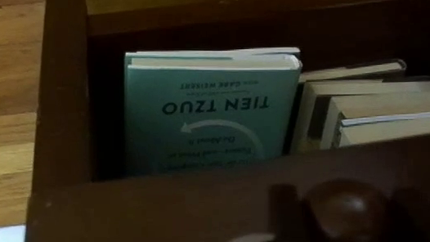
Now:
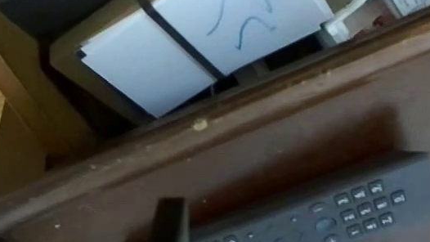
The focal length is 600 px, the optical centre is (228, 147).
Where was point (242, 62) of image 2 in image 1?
out of view
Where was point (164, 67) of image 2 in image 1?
out of view
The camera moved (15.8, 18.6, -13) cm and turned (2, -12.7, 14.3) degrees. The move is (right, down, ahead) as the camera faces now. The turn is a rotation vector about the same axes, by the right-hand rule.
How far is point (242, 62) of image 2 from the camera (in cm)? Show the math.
Same point in image 1: out of view, so can't triangulate
Depth ≈ 36.2 cm
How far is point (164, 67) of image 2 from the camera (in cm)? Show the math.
Same point in image 1: out of view, so can't triangulate
Depth ≈ 35.5 cm
